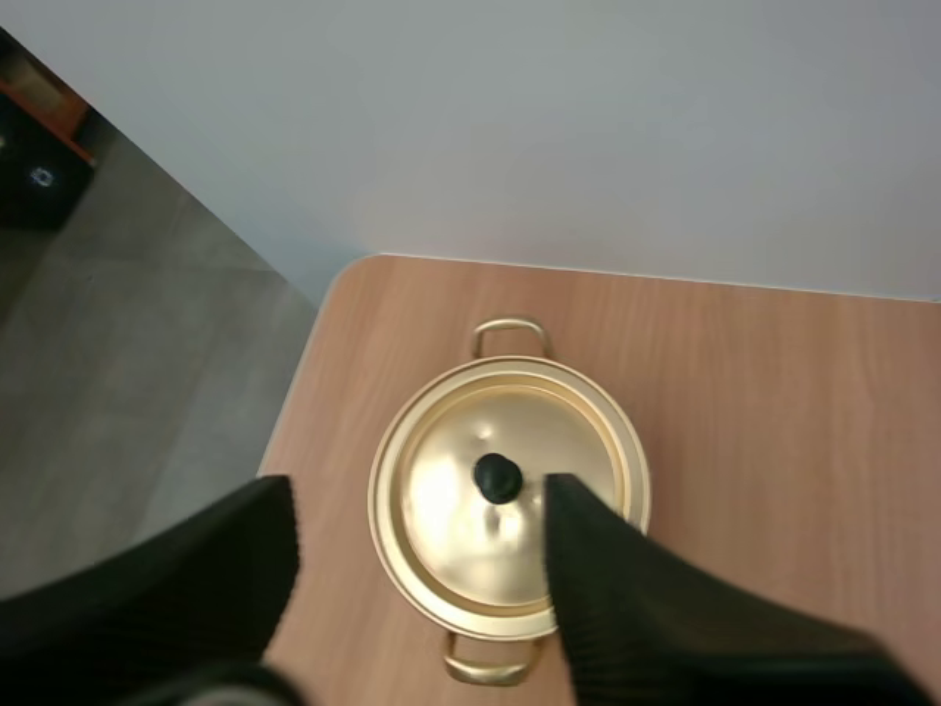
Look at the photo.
[request] Edge to edge, how wide is the black knob?
[reply] 2.8 centimeters
[request] Estimate depth: the black knob.
A: 56.9 centimeters B: 32.3 centimeters C: 100.5 centimeters D: 177.4 centimeters
[reply] B: 32.3 centimeters
